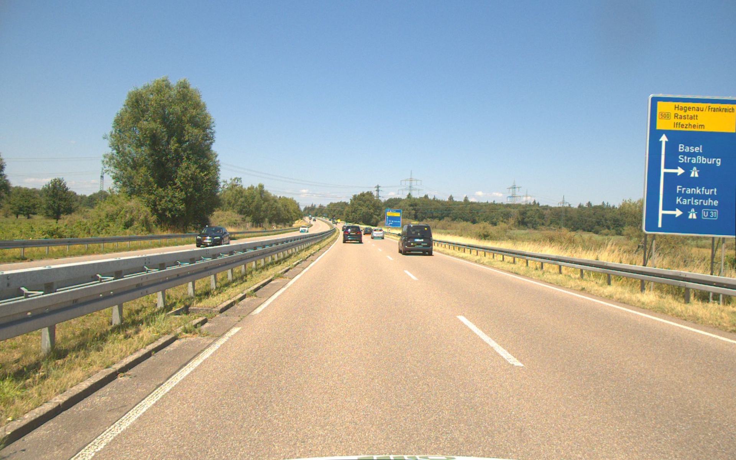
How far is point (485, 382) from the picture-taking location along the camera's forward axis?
6168 mm

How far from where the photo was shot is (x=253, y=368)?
6524 mm

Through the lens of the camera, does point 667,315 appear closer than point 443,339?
No

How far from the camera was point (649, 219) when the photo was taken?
16.4 meters

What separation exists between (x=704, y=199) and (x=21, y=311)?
16.2m

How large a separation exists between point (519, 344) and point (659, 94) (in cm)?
1108

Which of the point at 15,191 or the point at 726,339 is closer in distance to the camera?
the point at 726,339

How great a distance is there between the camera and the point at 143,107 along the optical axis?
5795 centimetres

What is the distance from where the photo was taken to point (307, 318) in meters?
10.4

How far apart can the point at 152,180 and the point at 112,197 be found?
5267 millimetres

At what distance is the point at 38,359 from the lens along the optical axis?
20.7ft

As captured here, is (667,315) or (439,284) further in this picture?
(439,284)

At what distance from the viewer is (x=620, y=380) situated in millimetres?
6421

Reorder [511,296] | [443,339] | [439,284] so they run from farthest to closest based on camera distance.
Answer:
[439,284] → [511,296] → [443,339]

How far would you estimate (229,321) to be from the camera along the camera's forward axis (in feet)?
32.7

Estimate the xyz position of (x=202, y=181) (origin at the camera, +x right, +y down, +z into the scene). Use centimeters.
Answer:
(-1650, -415, 5947)

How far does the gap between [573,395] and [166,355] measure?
4.57 m

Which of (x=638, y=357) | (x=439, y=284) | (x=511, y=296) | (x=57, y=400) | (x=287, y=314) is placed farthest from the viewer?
(x=439, y=284)

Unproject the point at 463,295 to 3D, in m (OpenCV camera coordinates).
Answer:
(2.07, 1.54, 14.39)

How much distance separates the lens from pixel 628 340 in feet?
29.2

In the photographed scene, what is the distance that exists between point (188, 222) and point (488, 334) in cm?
5691

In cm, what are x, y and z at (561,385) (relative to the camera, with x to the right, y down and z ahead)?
(187, 151, 617)

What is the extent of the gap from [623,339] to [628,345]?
461mm
